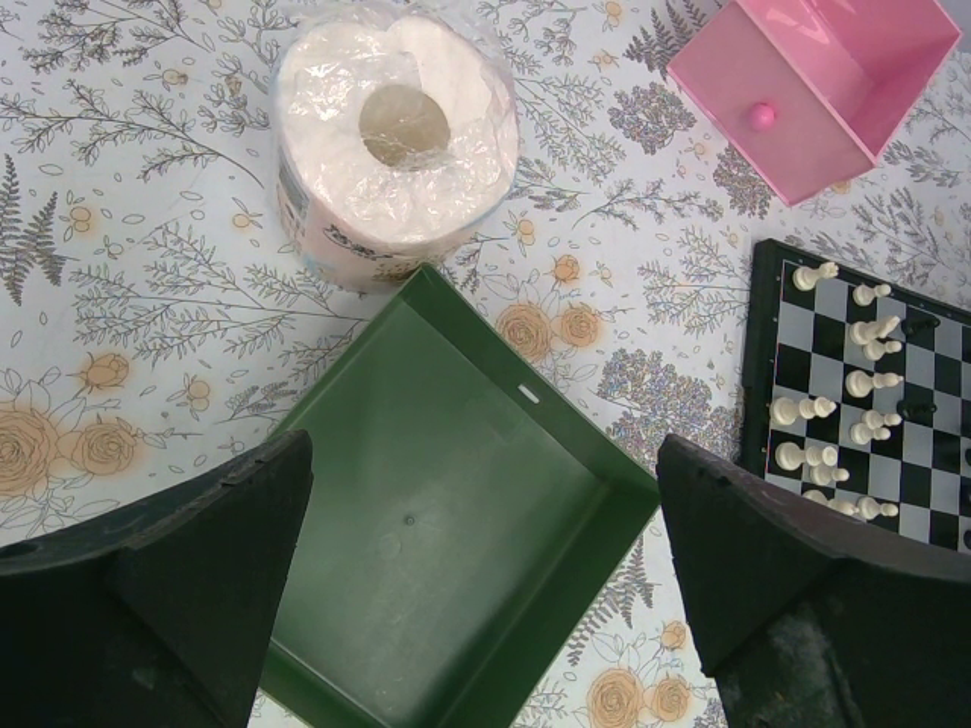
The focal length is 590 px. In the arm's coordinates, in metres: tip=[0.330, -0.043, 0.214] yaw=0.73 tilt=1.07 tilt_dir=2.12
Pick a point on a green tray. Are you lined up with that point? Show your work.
Green tray: pixel (474, 511)
Going straight down, the gripper lands at: (369, 460)
Offset right in the image ≈ 0.063 m
Offset up in the image ≈ -0.029 m
Image right, in the arm's axes = (cos(yaw), sin(yaw)) = (cos(0.73), sin(0.73)) = (0.745, 0.667)
Image up, in the arm's axes = (-sin(yaw), cos(yaw)) = (-0.667, 0.745)
Move = offset right · image right + offset up · image up = 0.063 · (0.745, 0.667) + (-0.029) · (-0.667, 0.745) = (0.066, 0.020) m
Goal = tip + move = (0.330, -0.043) + (0.066, 0.020) = (0.396, -0.023) m
Length of the move = √(0.066² + 0.020²) = 0.069 m
Lined up (within 0.02 m)? 0.069 ≥ 0.02, so no
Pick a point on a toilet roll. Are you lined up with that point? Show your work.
Toilet roll: pixel (396, 117)
Going straight down, the gripper lands at: (369, 460)
Offset right in the image ≈ -0.010 m, after correcting for the viewing angle (in raw pixels, the point is right of the landing spot)
Offset up in the image ≈ 0.147 m
Image right, in the arm's axes = (cos(yaw), sin(yaw)) = (cos(0.73), sin(0.73)) = (0.745, 0.667)
Image up, in the arm's axes = (-sin(yaw), cos(yaw)) = (-0.667, 0.745)
Move = offset right · image right + offset up · image up = -0.010 · (0.745, 0.667) + 0.147 · (-0.667, 0.745) = (-0.105, 0.103) m
Goal = tip + move = (0.330, -0.043) + (-0.105, 0.103) = (0.225, 0.060) m
Length of the move = √((-0.105)² + 0.103²) = 0.147 m
Lined up (within 0.02 m)? 0.147 ≥ 0.02, so no
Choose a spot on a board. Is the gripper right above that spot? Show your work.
Board: pixel (800, 352)
Going straight down, the gripper lands at: (369, 460)
Offset right in the image ≈ 0.304 m
Offset up in the image ≈ 0.083 m
Image right, in the arm's axes = (cos(yaw), sin(yaw)) = (cos(0.73), sin(0.73)) = (0.745, 0.667)
Image up, in the arm's axes = (-sin(yaw), cos(yaw)) = (-0.667, 0.745)
Move = offset right · image right + offset up · image up = 0.304 · (0.745, 0.667) + 0.083 · (-0.667, 0.745) = (0.171, 0.265) m
Goal = tip + move = (0.330, -0.043) + (0.171, 0.265) = (0.501, 0.222) m
Length of the move = √(0.171² + 0.265²) = 0.315 m
Lined up (within 0.02 m)? 0.315 ≥ 0.02, so no
